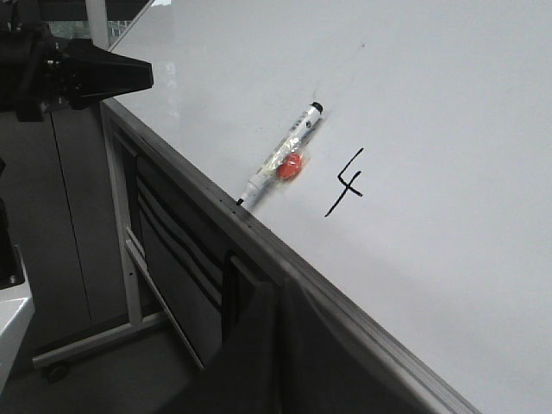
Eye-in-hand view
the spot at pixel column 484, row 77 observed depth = 35 cm
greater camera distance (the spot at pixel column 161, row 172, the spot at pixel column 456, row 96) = The spot at pixel column 161, row 172
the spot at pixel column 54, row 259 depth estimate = 114 cm
